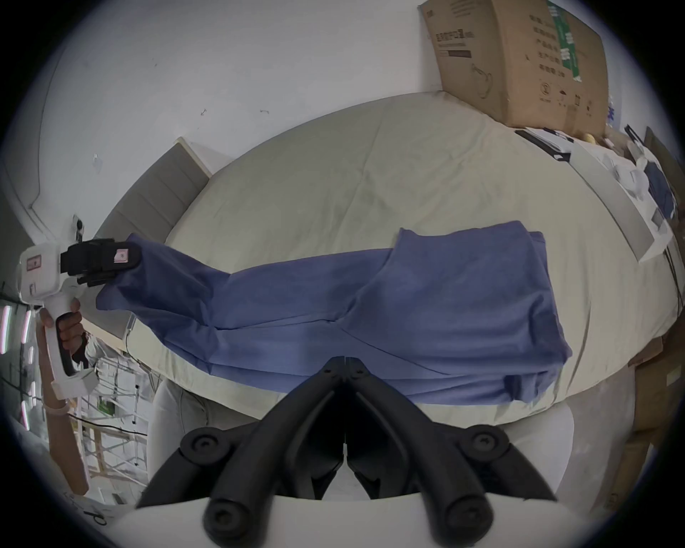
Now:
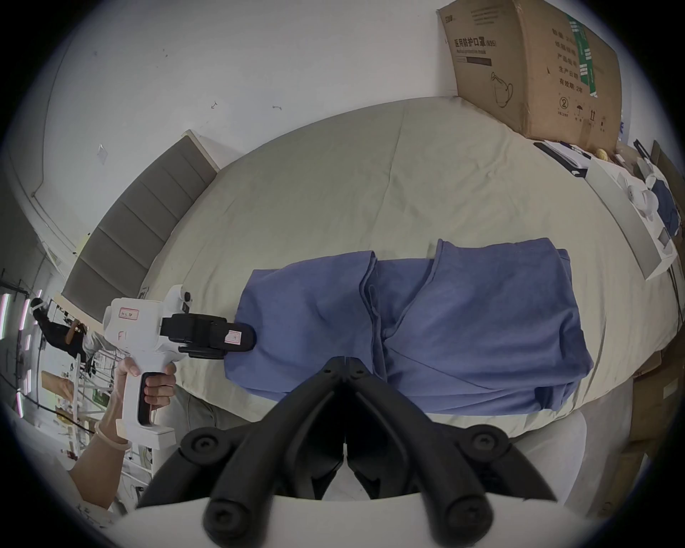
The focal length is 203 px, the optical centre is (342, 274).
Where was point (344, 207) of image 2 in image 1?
[318, 204]
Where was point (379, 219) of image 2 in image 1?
[349, 214]
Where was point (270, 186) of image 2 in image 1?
[255, 189]
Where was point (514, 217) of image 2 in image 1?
[486, 203]
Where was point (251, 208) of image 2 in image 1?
[237, 211]
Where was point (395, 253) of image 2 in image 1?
[360, 245]
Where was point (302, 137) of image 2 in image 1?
[288, 140]
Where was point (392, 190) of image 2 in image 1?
[364, 185]
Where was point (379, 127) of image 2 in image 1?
[360, 126]
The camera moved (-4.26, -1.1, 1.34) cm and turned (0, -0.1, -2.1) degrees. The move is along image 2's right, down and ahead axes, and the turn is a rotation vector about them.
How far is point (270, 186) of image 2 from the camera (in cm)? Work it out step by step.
In image 1: (255, 189)
Lens distortion: too large to triangulate
Depth by eye ≈ 52.2 cm
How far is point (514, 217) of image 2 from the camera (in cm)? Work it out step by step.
In image 1: (486, 203)
Lens distortion: too large to triangulate
Depth by eye ≈ 22.2 cm
